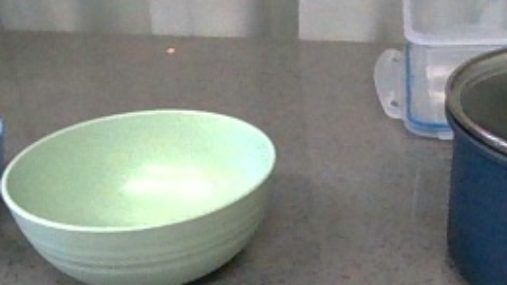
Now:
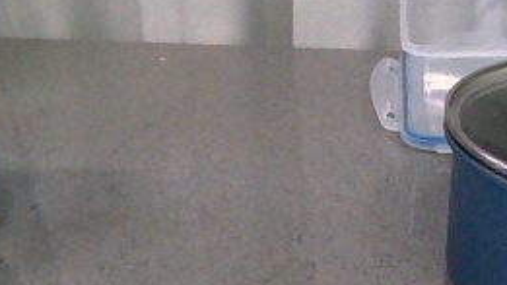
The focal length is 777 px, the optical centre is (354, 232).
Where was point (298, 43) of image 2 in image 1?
[303, 35]
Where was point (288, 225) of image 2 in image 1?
[294, 208]
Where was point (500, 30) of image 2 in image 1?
[501, 21]
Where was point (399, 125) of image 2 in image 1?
[402, 112]
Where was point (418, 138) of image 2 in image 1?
[421, 125]
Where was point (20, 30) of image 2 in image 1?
[31, 22]
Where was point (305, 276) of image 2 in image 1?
[311, 255]
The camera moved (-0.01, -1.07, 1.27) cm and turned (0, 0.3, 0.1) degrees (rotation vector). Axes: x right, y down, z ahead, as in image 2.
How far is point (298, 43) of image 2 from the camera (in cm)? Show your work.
In image 1: (303, 35)
Lens distortion: small
Without the rotation = (303, 35) rotated by (0, -0.3, -0.1) degrees = (299, 35)
Parallax in y = 35 - 43 = -8 px, too small to triangulate
Estimated depth ≈ 72.8 cm
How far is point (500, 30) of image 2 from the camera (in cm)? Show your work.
In image 1: (501, 21)
Lens distortion: small
Without the rotation = (501, 21) rotated by (0, -0.3, -0.1) degrees = (496, 21)
Parallax in y = 21 - 30 = -9 px, too small to triangulate
Estimated depth ≈ 69.3 cm
